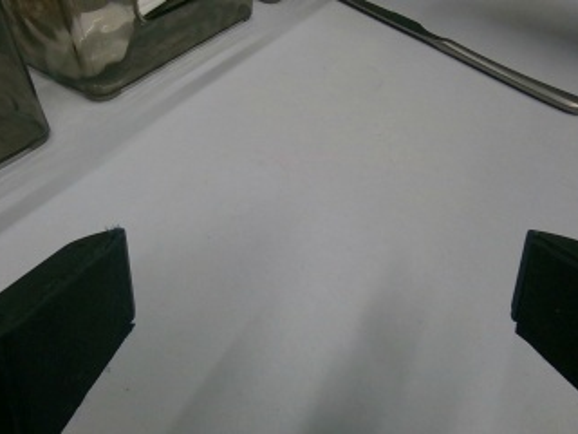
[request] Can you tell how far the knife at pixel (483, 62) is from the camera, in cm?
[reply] ~28.7 cm
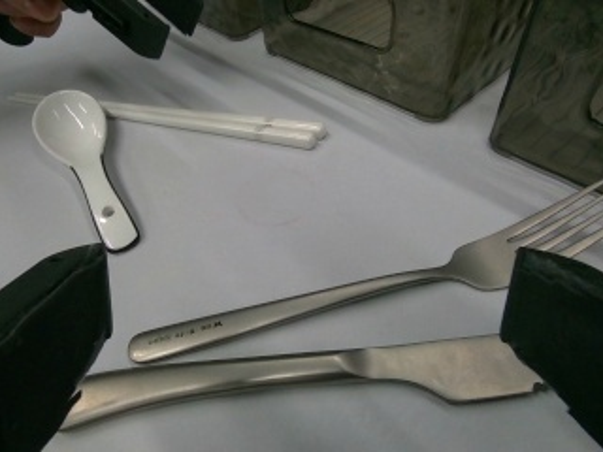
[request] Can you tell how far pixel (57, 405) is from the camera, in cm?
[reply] ~6.3 cm
